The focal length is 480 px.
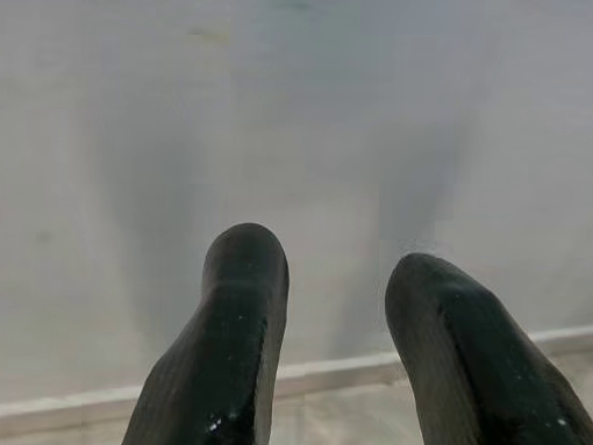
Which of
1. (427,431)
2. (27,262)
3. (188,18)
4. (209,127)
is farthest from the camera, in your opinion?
(27,262)

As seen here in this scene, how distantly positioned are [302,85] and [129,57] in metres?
0.135

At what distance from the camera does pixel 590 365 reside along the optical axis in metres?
0.968

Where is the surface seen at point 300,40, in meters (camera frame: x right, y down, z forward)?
(0.003, -0.140, 0.371)

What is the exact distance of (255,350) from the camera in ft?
0.208

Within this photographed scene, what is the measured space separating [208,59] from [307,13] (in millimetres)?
82

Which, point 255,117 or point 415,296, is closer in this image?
point 415,296

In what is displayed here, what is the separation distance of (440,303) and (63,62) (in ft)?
1.179

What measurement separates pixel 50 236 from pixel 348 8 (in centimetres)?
34.5

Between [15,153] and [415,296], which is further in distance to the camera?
[15,153]

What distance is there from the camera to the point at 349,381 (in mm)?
842

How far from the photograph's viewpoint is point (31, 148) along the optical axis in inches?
15.64

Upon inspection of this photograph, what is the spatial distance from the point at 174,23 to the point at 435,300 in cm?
32.8

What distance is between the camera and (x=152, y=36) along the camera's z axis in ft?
1.145

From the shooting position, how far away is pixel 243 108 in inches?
15.99

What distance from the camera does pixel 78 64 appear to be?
13.94 inches

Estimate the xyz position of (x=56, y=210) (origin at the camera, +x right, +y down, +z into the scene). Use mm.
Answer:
(-222, -11, 448)

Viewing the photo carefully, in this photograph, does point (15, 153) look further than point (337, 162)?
No

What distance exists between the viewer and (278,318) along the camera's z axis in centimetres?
8.4

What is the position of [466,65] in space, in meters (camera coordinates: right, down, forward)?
(0.149, -0.137, 0.417)

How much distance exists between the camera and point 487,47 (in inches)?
16.05

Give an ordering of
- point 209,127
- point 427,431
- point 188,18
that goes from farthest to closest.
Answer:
1. point 209,127
2. point 188,18
3. point 427,431

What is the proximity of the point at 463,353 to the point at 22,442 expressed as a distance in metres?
0.924
